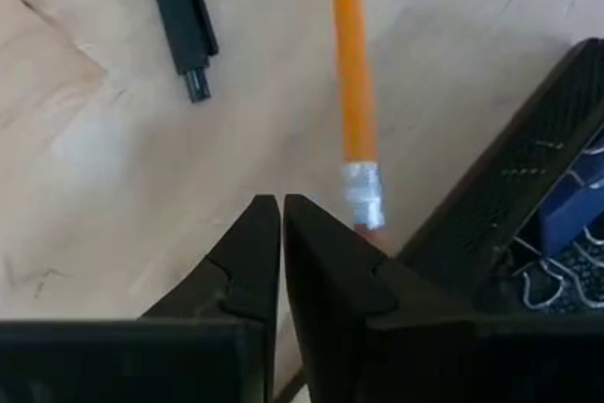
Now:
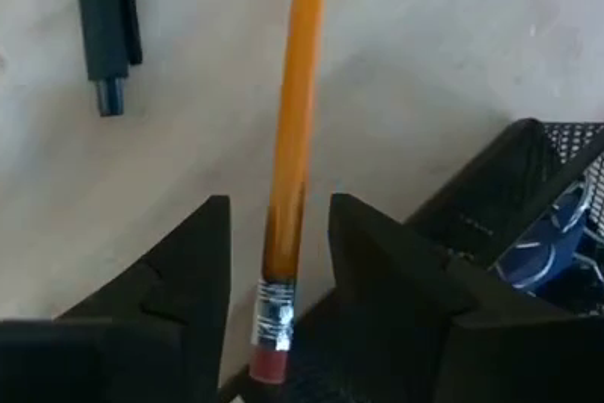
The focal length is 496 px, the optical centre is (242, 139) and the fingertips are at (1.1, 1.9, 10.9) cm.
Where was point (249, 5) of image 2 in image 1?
out of view
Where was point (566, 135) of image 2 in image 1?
out of view
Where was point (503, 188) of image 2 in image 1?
[569, 104]
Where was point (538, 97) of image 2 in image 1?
[596, 17]
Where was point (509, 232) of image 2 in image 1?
[576, 142]
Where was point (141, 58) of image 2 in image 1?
[217, 49]
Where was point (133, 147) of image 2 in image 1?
[224, 124]
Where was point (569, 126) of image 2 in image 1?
out of view
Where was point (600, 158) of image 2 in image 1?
out of view
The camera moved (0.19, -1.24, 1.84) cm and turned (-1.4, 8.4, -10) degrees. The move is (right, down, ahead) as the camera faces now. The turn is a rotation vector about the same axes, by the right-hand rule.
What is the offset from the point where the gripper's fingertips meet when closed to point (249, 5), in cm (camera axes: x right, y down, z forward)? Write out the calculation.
In image 1: out of view, so can't triangulate
Estimated depth ≈ 13.4 cm
Right of the camera = (x − centre x) × depth / focal length = (249 − 242) × 13.4 / 496 = 0.2 cm
Down from the camera = (y − centre y) × depth / focal length = (5 − 139) × 13.4 / 496 = -3.6 cm
From the fingertips = (right, down, depth) − fingertips = (0.2, -3.6, 13.4) − (1.1, 1.9, 10.9) = (-0.9, -5.5, 2.5) cm
Would closing now pinch that exact spot? no
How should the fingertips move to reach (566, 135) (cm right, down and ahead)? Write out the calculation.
In image 1: out of view, so can't triangulate
Estimated depth ≈ 14.3 cm
Right of the camera ≈ 9.5 cm
Down from the camera ≈ -0.1 cm
From the fingertips = (right, down, depth) − fingertips = (9.5, -0.1, 14.3) − (1.1, 1.9, 10.9) = (8.4, -2.0, 3.4) cm
Would closing now pinch that exact spot? no
